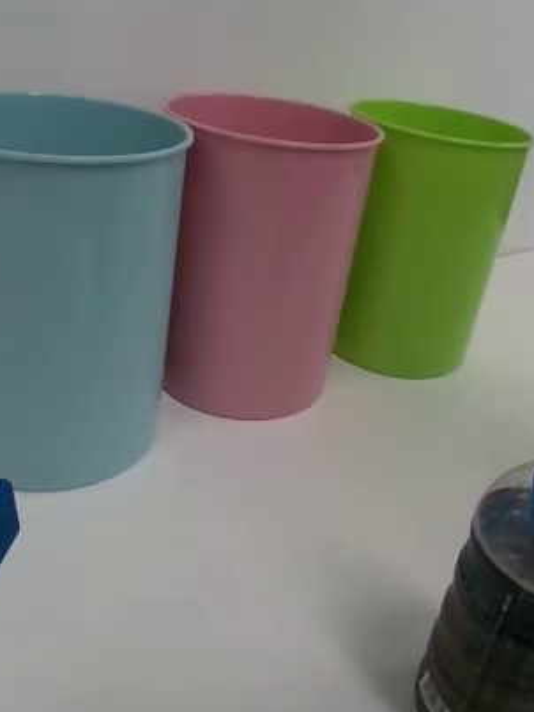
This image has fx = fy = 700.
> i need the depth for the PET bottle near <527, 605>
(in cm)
It's roughly 28.0 centimeters from the lens.
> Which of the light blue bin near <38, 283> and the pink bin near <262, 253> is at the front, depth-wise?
Going with the light blue bin.
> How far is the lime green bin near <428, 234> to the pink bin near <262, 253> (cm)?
Close to 16.4 centimeters.
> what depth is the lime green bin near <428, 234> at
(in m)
0.558 meters, roughly.
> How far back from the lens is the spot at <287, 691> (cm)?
It's 35.9 centimeters away.
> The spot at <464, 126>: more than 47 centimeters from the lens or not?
yes
